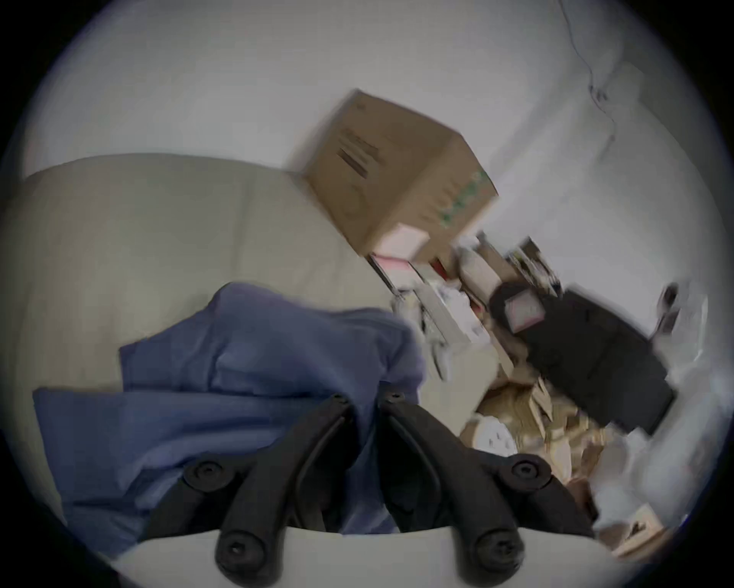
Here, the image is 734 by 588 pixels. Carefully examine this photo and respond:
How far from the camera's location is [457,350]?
0.59 m

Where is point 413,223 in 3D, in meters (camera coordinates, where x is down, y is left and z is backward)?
(-0.245, -0.157, -0.712)

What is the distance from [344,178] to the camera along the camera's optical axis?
71.3 centimetres

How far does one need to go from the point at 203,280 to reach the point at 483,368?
86.3 cm

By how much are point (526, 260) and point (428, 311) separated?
7.055 ft

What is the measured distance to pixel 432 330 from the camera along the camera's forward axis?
63.5 cm

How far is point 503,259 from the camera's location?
1.51m

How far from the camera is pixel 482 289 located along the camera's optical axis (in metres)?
0.95

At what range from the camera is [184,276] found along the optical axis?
30.9 centimetres

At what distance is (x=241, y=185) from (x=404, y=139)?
0.56 metres

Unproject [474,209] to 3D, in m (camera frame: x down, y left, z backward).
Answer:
(-0.383, -0.480, -0.853)

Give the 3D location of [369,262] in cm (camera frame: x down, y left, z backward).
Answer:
(-11.0, -0.7, -72.6)

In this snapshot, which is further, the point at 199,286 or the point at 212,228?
the point at 212,228

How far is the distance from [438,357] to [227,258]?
1.878 ft

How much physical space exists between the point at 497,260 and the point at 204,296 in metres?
1.72

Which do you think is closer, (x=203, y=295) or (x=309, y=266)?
(x=203, y=295)

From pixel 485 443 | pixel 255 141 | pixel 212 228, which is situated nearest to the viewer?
pixel 212 228

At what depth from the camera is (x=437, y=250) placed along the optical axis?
3.310ft

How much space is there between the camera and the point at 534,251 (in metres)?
2.10

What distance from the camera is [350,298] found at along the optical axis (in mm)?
544

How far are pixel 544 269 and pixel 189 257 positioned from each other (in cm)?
300.6

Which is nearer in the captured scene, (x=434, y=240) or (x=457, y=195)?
(x=457, y=195)

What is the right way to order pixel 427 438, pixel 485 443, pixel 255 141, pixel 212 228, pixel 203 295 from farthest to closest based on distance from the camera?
pixel 255 141, pixel 485 443, pixel 212 228, pixel 203 295, pixel 427 438
